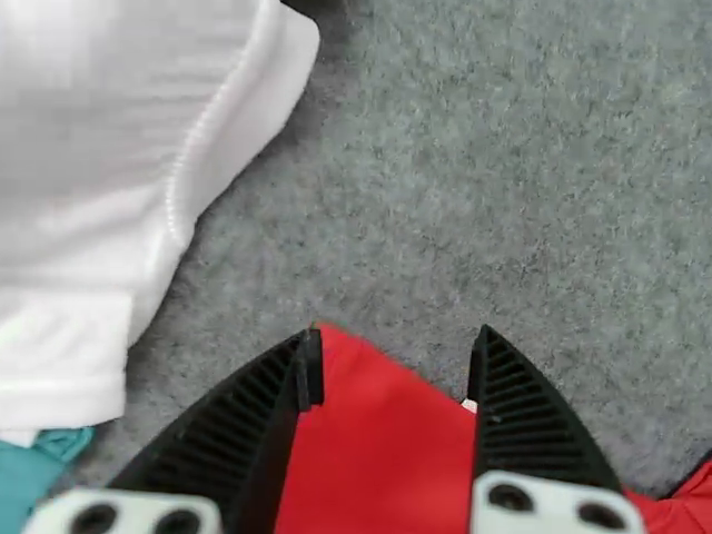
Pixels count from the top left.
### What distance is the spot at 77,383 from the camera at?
0.14 meters.

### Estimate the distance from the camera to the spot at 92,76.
0.11 meters.

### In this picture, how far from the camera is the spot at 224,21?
0.11 meters.

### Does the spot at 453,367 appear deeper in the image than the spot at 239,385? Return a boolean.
True

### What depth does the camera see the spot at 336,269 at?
0.18 meters.

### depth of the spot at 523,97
0.19 meters.

